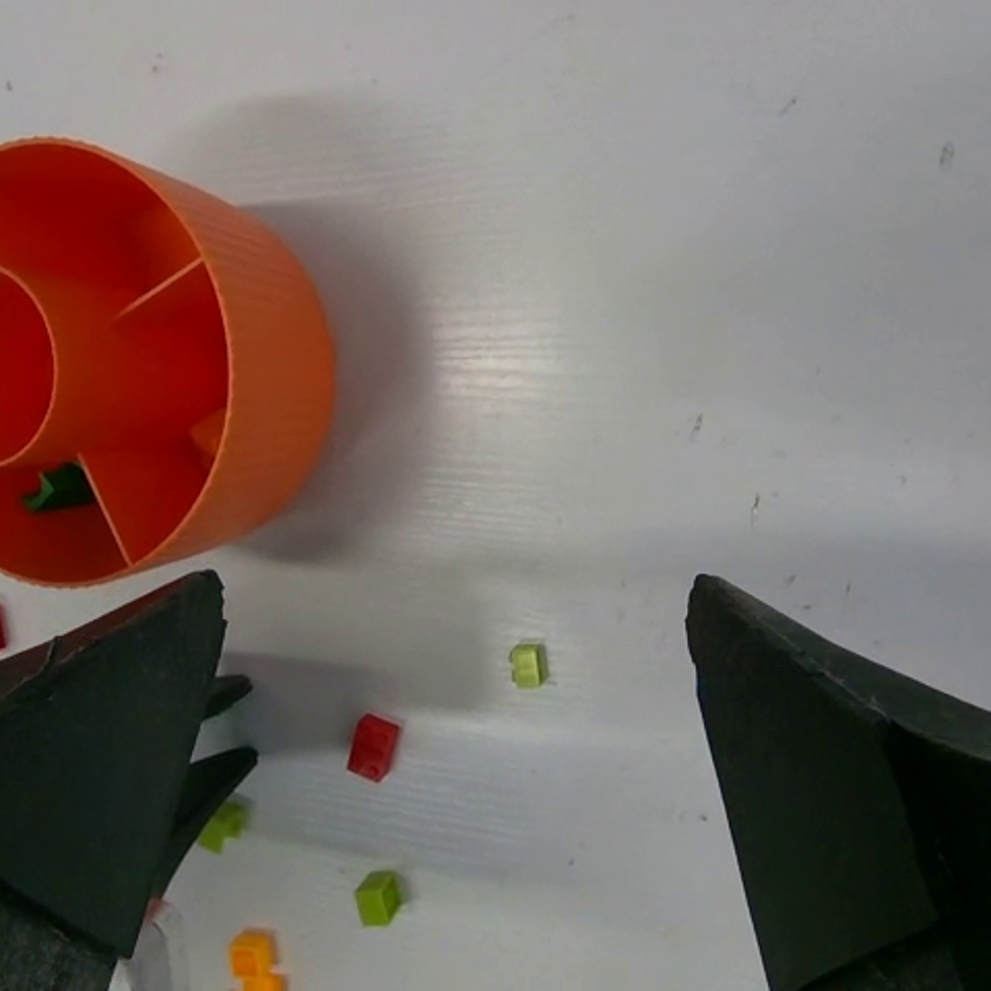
Along the viewing direction, how far away is the green lego @ (378, 899) (metres)?
Answer:
0.343 m
From the jaws, how far left or right is the green lego @ (378, 899) (metres)?
Answer:
0.038 m left
